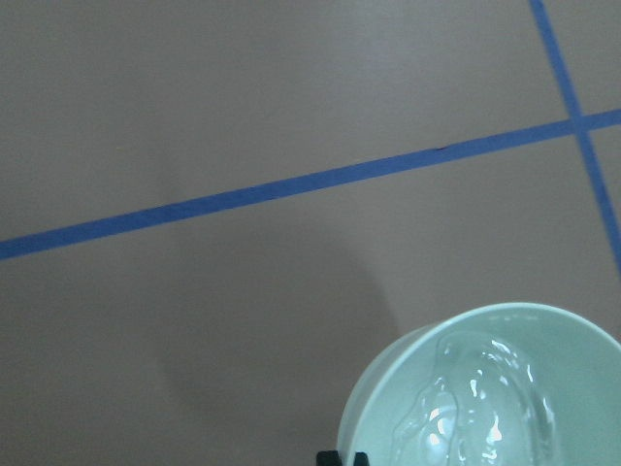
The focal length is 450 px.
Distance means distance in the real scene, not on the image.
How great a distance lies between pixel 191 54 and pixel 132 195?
9.0 centimetres

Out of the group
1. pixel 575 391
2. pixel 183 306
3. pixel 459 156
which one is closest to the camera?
pixel 575 391

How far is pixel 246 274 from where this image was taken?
0.853ft

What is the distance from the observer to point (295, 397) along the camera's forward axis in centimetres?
25.8

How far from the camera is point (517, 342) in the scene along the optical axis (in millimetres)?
203

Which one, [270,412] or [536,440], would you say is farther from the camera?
[270,412]

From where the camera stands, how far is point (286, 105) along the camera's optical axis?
27.0cm

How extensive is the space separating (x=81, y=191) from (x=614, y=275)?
1.069ft

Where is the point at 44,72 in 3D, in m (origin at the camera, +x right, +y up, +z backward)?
(-0.152, 0.093, -0.257)

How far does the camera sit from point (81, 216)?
9.97 inches

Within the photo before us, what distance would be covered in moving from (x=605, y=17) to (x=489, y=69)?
0.092 m

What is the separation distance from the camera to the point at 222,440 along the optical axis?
0.252m

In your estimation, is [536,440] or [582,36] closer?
[536,440]

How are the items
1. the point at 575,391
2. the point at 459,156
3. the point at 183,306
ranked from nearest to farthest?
the point at 575,391, the point at 183,306, the point at 459,156

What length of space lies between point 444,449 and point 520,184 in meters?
0.164

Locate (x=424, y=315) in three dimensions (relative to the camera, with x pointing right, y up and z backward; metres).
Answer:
(0.068, -0.048, -0.269)

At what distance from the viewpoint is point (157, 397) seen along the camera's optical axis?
25.1cm

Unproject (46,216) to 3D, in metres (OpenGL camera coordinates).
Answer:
(-0.148, 0.010, -0.251)

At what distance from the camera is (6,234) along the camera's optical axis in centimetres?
24.9

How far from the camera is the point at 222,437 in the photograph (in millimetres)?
253

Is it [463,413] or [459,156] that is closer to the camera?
[463,413]

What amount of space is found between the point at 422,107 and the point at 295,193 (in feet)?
0.314

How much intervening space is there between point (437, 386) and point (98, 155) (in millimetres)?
219
